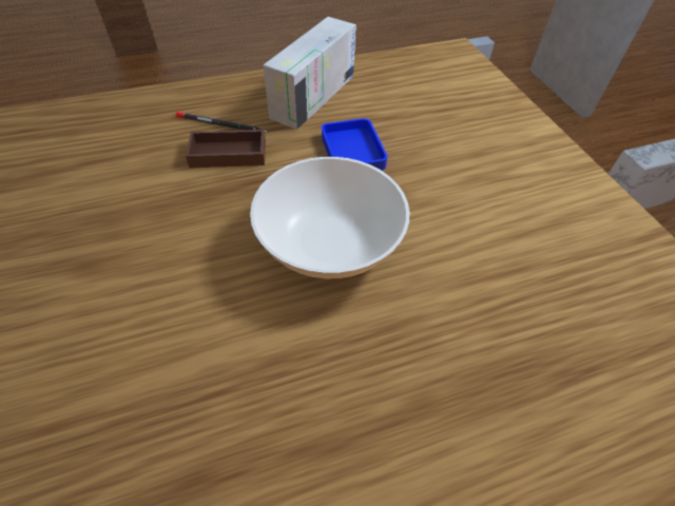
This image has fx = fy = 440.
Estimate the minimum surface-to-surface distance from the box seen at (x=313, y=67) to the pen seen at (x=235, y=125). ~0.026 m
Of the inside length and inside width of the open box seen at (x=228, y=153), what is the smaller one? ~0.039 m
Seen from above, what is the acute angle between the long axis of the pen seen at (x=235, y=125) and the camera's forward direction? ~76 deg
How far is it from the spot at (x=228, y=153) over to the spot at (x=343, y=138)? ~0.142 m
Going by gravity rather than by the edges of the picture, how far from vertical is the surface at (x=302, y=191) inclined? ~37 deg
